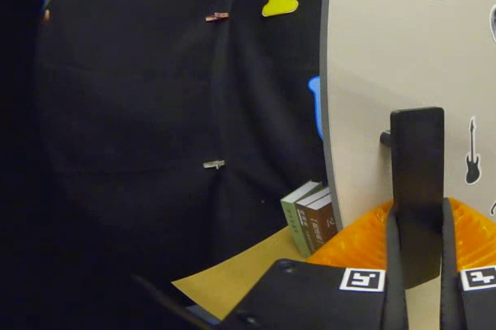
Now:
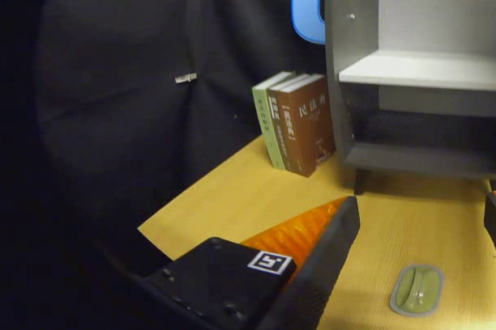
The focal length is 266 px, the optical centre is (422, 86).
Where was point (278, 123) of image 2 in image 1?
[306, 229]
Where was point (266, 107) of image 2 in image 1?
[294, 215]
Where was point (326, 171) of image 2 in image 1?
hidden
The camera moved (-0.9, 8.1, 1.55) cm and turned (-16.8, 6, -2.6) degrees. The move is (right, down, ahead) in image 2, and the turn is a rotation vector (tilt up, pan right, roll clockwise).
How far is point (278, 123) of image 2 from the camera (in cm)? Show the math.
In image 1: (306, 229)
Lens distortion: too large to triangulate
Depth by eye ≈ 29.9 cm
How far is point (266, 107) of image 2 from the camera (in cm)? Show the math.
In image 1: (294, 215)
Lens distortion: too large to triangulate
Depth by eye ≈ 29.3 cm
